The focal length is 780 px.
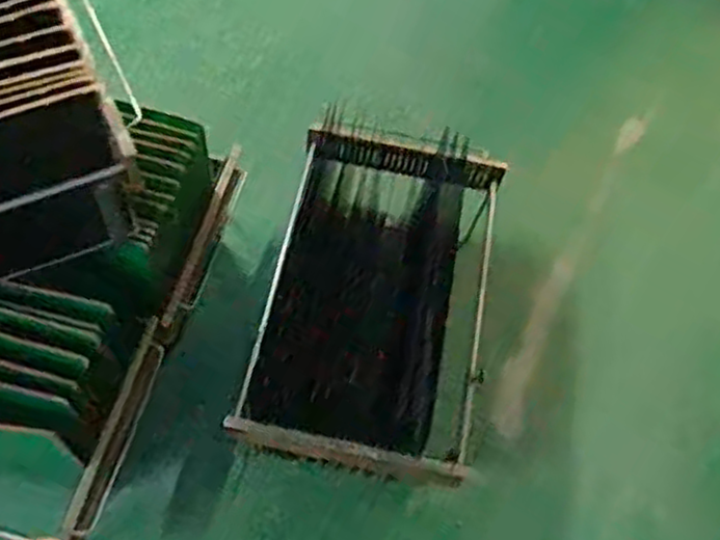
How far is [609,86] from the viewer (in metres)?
1.994

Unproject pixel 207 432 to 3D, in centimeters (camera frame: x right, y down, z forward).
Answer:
(-29.1, 31.0, 146.3)

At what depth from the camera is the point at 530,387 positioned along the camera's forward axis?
1.615m

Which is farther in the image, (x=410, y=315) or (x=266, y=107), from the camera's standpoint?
(x=266, y=107)

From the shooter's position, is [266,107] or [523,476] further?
[266,107]

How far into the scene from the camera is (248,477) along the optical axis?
57.19 inches

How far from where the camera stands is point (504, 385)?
164.7 centimetres

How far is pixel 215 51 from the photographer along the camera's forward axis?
2058 mm

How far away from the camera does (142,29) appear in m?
2.098

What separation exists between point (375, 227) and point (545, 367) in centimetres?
45.5

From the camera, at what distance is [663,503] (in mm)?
1538

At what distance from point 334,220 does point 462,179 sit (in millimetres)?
279

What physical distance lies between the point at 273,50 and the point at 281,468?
112.3 cm

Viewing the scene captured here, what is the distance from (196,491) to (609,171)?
1.248 m

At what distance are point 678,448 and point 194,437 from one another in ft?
3.326

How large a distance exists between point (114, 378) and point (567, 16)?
5.631 feet

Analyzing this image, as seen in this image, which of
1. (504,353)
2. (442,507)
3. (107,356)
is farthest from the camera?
(504,353)

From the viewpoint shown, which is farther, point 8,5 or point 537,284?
point 537,284

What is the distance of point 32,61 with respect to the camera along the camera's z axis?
96.1cm

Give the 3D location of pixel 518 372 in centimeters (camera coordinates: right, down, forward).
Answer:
(33.3, 21.5, 165.0)

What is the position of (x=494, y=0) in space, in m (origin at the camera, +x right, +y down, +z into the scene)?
(0.379, -0.765, 2.225)

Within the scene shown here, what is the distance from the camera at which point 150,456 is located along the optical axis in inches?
55.86

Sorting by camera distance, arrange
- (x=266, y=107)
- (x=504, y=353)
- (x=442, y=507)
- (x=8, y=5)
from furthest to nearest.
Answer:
(x=266, y=107) → (x=504, y=353) → (x=442, y=507) → (x=8, y=5)
